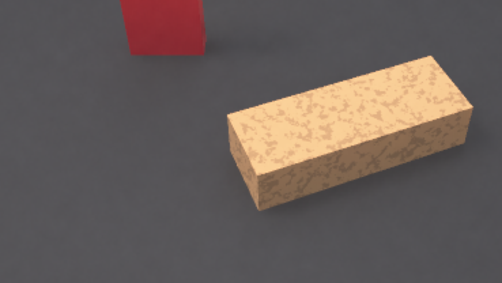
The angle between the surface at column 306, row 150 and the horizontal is 0 deg.
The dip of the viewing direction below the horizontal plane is 48 deg.
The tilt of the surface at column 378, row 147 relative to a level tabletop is 90 deg.
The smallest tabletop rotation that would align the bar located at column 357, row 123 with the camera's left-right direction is 20 deg.
